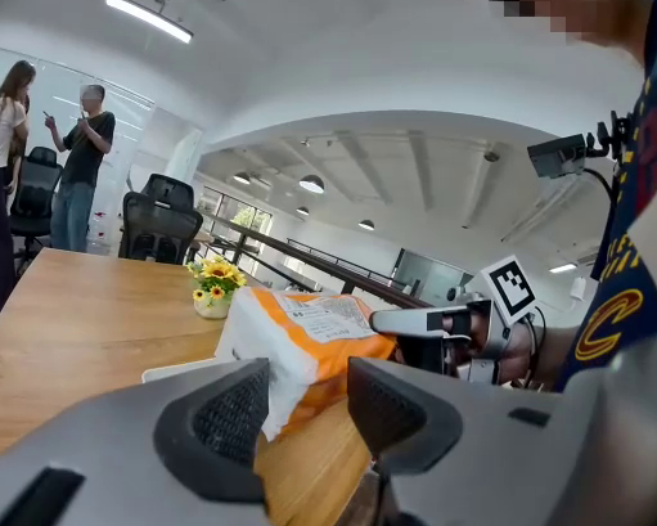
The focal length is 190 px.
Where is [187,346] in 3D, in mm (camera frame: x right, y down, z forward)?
(-316, 190, 350)

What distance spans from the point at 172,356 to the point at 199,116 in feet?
12.710

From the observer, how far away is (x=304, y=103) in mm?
1636

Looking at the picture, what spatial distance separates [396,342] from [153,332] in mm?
496

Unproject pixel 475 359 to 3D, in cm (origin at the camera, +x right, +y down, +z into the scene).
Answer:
(16.4, 10.4, 17.7)

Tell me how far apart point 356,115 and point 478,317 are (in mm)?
1659

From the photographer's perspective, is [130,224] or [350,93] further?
[350,93]

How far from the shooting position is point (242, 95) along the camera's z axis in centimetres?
254.1

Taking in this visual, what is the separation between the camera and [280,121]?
175.3 cm

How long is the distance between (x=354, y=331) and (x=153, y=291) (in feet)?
2.118

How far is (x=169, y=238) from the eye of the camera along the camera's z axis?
1007 mm

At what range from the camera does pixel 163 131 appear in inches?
85.46

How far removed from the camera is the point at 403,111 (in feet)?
3.634

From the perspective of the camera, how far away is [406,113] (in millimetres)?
1114

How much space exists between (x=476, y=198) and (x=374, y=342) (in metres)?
5.347

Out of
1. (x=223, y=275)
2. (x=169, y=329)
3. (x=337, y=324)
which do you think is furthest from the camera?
(x=223, y=275)

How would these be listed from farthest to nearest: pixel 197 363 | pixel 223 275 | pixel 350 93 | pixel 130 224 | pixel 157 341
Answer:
pixel 350 93 > pixel 130 224 > pixel 223 275 > pixel 157 341 > pixel 197 363

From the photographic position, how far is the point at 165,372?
0.689 feet

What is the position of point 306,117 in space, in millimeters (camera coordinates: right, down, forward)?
(-176, -1358, 1565)

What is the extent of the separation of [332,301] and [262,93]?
10.730 feet

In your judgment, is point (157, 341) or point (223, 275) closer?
point (157, 341)

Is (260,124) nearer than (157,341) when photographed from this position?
No

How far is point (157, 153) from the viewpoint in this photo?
225.4 centimetres
